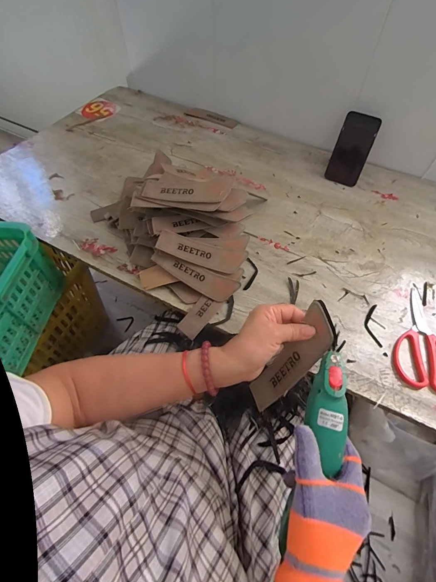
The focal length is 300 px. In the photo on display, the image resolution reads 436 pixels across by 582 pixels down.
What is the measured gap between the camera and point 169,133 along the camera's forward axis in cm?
83.3

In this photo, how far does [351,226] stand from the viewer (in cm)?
65.3

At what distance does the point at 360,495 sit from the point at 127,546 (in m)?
0.205

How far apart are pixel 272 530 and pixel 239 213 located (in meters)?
0.455

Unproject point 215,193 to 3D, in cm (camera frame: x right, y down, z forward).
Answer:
(-0.2, -17.6, 49.3)

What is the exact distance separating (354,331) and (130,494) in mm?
413

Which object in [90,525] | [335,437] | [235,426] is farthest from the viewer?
[235,426]

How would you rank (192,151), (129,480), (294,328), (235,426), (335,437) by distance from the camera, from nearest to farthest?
(129,480) → (335,437) → (294,328) → (235,426) → (192,151)

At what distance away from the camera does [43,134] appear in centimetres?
82.5

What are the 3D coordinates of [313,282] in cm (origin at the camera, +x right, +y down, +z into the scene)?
(19.2, -2.9, 58.3)

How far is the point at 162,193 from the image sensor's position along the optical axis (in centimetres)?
52.7

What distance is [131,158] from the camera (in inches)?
30.70

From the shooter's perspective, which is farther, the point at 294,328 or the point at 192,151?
the point at 192,151

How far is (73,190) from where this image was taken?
0.714 m

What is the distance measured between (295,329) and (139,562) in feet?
0.797

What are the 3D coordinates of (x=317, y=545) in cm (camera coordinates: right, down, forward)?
(9.0, 21.1, 30.1)

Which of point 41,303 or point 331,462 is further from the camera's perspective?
point 41,303

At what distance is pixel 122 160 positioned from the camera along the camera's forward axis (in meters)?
0.782

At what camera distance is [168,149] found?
2.620ft

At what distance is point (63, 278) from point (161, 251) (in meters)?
0.341

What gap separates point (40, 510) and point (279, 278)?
458 mm

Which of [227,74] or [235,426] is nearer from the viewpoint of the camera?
[235,426]

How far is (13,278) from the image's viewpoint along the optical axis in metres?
0.586
